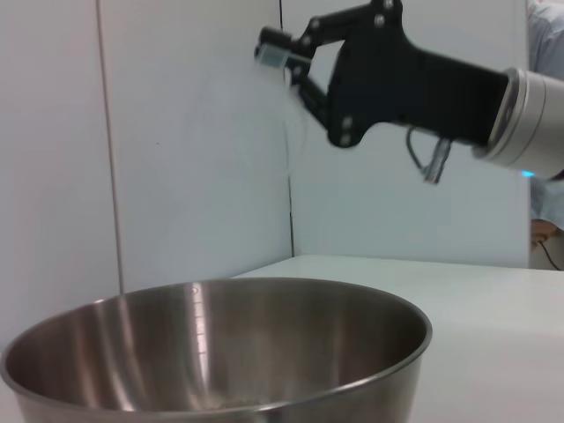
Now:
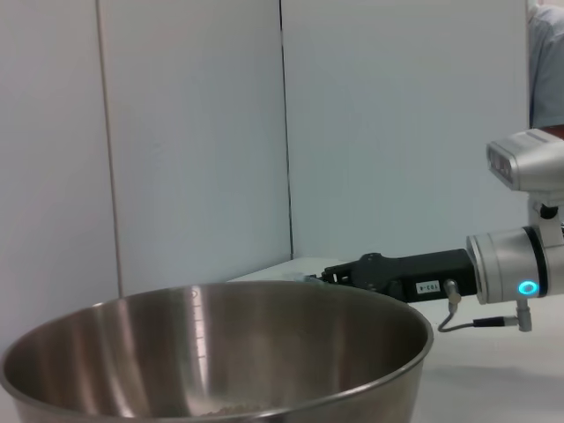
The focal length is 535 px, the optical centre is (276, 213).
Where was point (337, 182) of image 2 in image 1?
[337, 180]
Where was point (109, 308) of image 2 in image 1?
[110, 305]
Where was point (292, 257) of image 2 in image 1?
[293, 255]
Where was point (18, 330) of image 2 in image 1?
[20, 328]
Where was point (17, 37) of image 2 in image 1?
[17, 35]
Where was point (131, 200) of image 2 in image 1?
[132, 198]
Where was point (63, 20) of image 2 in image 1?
[64, 18]
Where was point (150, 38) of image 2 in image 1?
[150, 36]
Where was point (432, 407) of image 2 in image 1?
[432, 403]
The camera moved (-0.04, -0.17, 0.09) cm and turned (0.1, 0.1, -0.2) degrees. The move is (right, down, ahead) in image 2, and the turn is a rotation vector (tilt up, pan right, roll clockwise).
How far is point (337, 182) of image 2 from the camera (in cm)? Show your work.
Match in image 1: (337, 180)
Lens distortion: small
Without the rotation = (337, 180) rotated by (-0.1, -0.1, 0.2) degrees = (336, 181)
Shift in x = 336 - 337 = -1 px, too small to triangulate
Estimated depth ~ 93.1 cm
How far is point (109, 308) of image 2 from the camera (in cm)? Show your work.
Match in image 1: (110, 305)
Lens distortion: small
Without the rotation = (110, 305) rotated by (-0.1, -0.1, 0.2) degrees = (109, 305)
Shift in y = 305 - 308 = -3 px, too small to triangulate
Estimated depth ~ 33.1 cm
